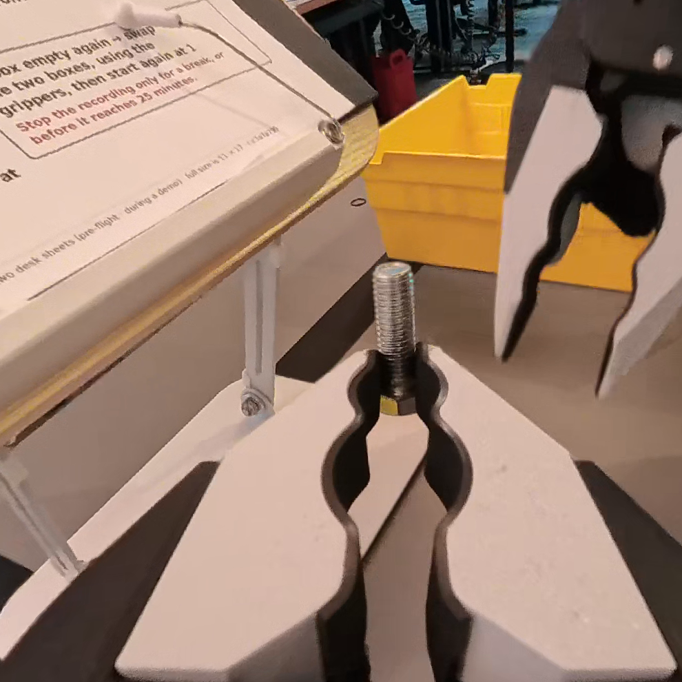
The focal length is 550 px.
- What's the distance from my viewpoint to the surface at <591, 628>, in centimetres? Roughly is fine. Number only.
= 6
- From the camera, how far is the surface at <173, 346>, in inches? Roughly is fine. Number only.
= 19
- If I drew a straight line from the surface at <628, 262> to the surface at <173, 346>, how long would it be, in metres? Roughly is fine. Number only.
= 0.37
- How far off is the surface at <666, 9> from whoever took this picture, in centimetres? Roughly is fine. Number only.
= 19
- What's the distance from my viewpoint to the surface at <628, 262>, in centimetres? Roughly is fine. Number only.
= 39
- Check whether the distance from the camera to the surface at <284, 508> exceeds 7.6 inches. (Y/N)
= N
